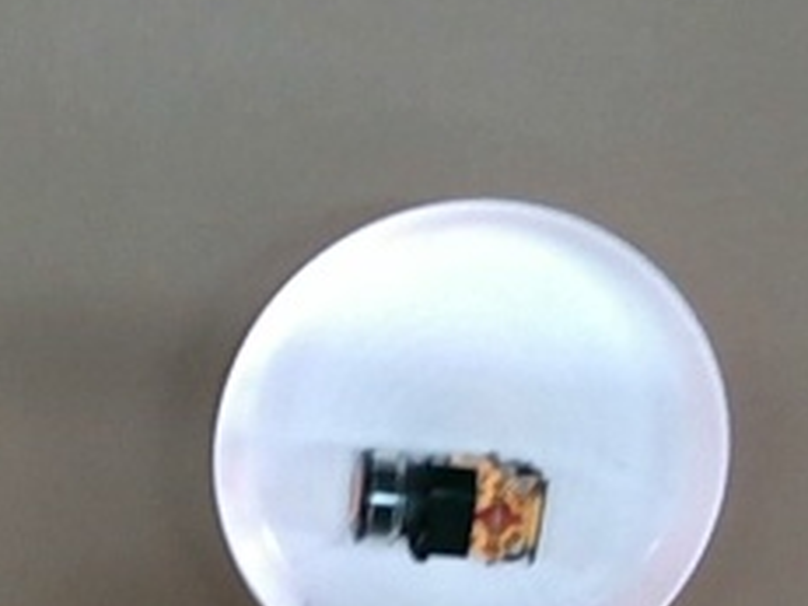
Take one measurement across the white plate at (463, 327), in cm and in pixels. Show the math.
Real size ≈ 18.4 cm
Edge pixels: (215, 451), (725, 451)
Apparent size = 725 − 215 = 510 px
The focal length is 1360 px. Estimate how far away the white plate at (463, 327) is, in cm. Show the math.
Distance from the camera = focal length × real size / apparent size = 1360 × 18.4 / 510 = 49.1 cm
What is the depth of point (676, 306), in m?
0.471
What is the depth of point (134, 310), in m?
0.484
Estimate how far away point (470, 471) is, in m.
0.480
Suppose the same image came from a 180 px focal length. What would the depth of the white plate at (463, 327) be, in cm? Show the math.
Distance from the camera = focal length × real size / apparent size = 180 × 18.4 / 510 = 6.5 cm
